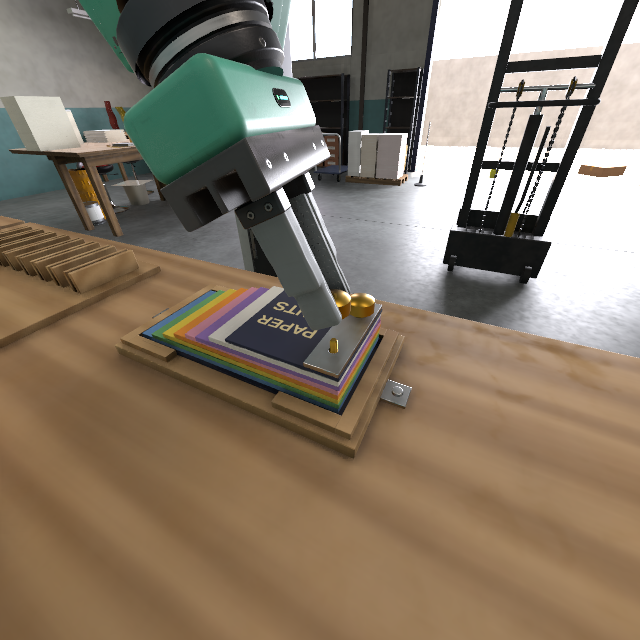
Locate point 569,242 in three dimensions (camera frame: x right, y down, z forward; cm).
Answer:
(229.5, -71.3, 275.1)

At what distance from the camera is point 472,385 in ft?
0.883

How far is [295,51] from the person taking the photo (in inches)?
234.27

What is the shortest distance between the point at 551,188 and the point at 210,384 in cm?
243.5

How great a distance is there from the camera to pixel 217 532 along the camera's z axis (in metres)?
0.179

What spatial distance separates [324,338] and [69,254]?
45.4 cm

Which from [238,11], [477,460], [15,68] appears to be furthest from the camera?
[15,68]

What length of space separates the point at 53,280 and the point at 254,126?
49.3 cm

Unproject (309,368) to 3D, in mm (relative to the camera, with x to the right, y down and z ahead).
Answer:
(-8, 35, 217)

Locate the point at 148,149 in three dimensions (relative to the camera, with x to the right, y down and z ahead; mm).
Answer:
(-67, -66, 116)

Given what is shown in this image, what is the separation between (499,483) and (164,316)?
0.346m

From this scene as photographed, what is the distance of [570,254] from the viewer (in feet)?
8.307

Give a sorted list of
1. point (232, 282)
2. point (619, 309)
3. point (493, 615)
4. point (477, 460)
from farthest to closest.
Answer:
1. point (619, 309)
2. point (232, 282)
3. point (477, 460)
4. point (493, 615)

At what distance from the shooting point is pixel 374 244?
2.827 metres

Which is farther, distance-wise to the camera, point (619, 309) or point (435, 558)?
point (619, 309)

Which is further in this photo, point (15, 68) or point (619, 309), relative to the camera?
point (15, 68)

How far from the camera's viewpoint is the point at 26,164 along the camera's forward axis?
16.132 ft

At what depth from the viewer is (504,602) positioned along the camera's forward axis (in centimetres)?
15.1

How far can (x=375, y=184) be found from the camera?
16.695 ft

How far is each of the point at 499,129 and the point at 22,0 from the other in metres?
10.936

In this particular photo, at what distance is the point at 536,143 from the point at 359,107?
21.278ft

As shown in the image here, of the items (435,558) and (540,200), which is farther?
(540,200)

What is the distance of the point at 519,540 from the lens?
0.566 feet
